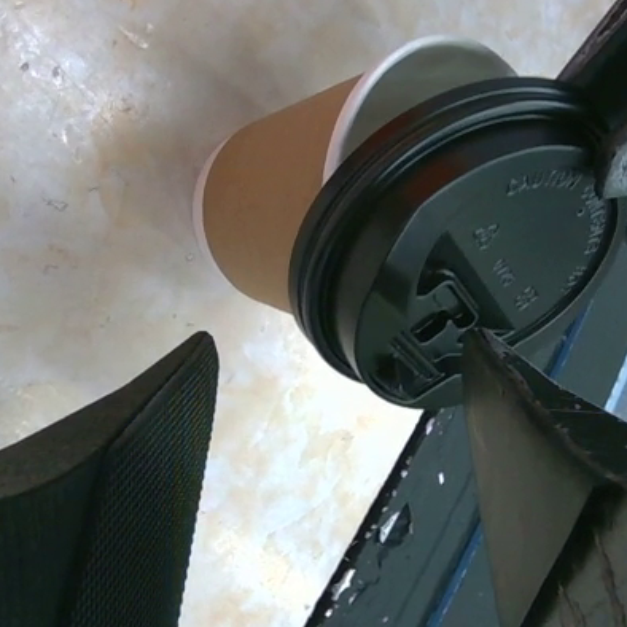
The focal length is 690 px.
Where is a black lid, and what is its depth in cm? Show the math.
Position in the image: (455, 241)
Edge pixels: (314, 342), (599, 131)
Size in the image = √((599 - 314)² + (342 - 131)²) = 355 px
Actual size ≈ 8.1 cm
Depth = focal length × actual size / size in the image = 690 × 8.1 / 355 = 15.7 cm
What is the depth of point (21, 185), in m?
0.198
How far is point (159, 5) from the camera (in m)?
0.222
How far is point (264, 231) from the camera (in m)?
0.181
